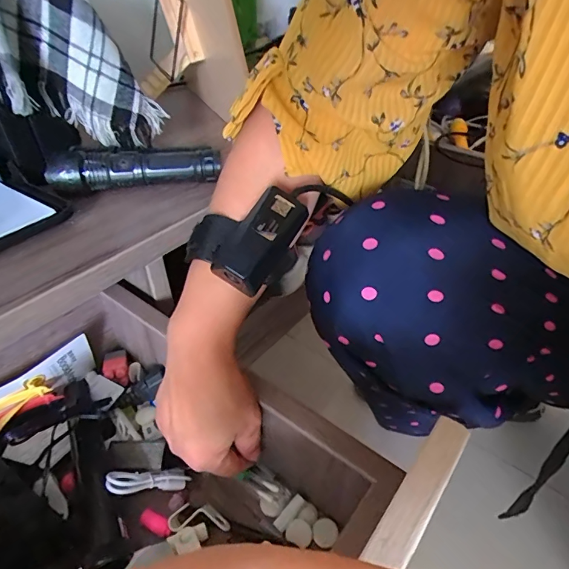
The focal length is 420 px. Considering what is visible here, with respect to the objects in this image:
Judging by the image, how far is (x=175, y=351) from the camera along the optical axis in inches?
11.31

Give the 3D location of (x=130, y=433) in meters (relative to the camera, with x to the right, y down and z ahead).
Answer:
(-0.145, 0.140, 0.392)

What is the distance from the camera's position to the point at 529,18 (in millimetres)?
156

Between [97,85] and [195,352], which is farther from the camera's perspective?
[97,85]

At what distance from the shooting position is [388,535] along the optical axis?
205 mm

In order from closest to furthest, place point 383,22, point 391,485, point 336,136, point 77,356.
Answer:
1. point 383,22
2. point 391,485
3. point 336,136
4. point 77,356

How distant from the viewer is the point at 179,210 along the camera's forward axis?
1.331 ft

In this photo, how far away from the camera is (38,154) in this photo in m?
0.433

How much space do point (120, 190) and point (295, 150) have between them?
0.717 feet

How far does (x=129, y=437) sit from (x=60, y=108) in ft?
1.135

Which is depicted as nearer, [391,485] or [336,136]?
[391,485]

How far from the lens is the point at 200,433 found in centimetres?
28.8

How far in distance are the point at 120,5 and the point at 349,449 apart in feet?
2.648

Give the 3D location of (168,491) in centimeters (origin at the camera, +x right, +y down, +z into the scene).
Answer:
(-9.8, 17.4, 35.2)

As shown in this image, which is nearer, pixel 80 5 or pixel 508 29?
pixel 508 29

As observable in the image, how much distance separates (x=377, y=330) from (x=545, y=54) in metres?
0.159

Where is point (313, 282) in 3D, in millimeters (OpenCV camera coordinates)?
(21, -2, 299)

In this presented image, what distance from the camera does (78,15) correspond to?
0.375 m

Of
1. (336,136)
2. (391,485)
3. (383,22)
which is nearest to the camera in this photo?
(383,22)

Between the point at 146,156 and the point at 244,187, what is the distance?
0.177 meters

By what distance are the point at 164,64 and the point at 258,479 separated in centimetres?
56.8

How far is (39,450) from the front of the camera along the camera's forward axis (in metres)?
0.375

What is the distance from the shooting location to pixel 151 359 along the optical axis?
0.439 m
